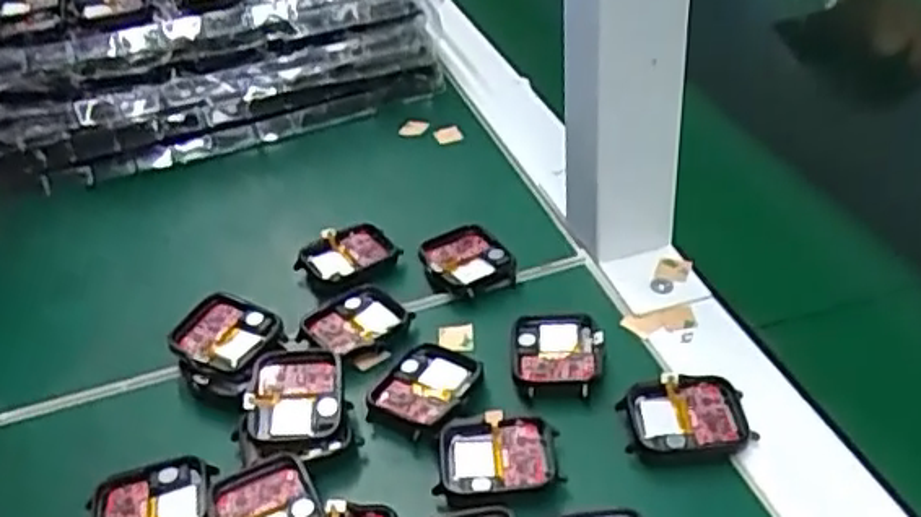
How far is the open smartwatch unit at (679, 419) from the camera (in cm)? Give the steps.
Opposite edges: (625, 450), (759, 434)
True size ≈ 5.2 cm
Size in the image = sqrt((759 - 625)^2 + (450 - 434)^2) = 135 px
Focal length ≈ 930 px
Distance = focal length * true size / size in the image = 930 * 5.2 / 135 = 35.8 cm
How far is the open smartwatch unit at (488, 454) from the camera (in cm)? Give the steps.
Opposite edges: (438, 453), (555, 454)
True size ≈ 4.4 cm
Size in the image = sqrt((555 - 438)^2 + (454 - 453)^2) = 117 px
Distance = focal length * true size / size in the image = 930 * 4.4 / 117 = 35.0 cm
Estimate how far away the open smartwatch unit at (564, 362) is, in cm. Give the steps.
Opposite edges: (511, 357), (604, 357)
True size ≈ 4.0 cm
Size in the image = 604 - 511 = 93 px
Distance = focal length * true size / size in the image = 930 * 4.0 / 93 = 40.0 cm
